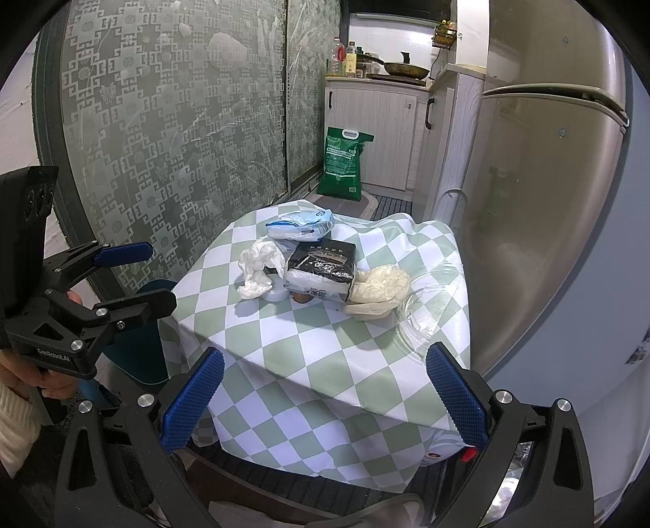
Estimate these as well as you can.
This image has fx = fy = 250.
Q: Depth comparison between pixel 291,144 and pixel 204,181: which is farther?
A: pixel 291,144
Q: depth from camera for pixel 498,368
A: 9.3 inches
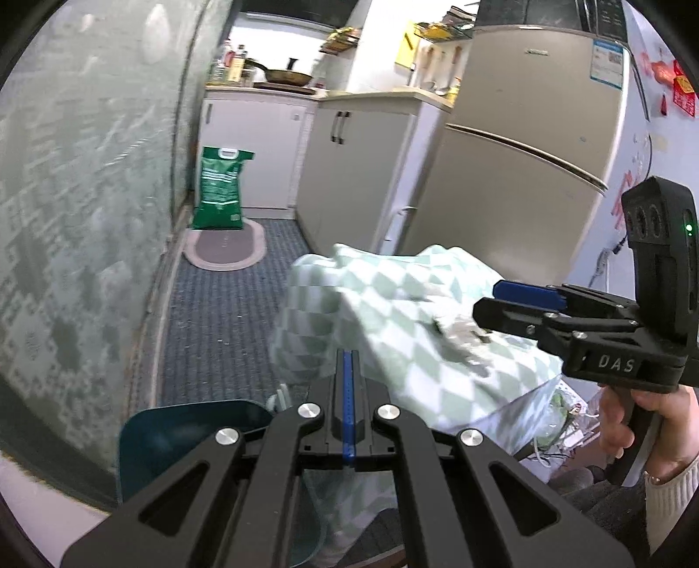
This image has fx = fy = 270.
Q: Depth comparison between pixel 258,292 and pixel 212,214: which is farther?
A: pixel 212,214
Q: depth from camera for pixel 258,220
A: 55.4 inches
